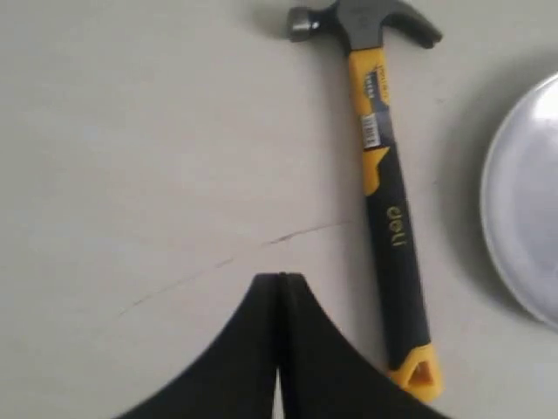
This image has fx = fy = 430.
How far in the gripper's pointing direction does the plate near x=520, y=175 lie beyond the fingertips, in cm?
19.6 cm
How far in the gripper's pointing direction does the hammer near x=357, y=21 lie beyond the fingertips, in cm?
22.7 cm
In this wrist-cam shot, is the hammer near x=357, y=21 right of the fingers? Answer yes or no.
yes
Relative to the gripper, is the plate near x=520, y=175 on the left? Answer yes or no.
no
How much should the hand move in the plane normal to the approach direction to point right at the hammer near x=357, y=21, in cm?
right by 5.5 cm / up by 7.6 cm
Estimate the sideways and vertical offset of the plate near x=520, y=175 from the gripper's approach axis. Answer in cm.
right by 17.3 cm / down by 2.8 cm
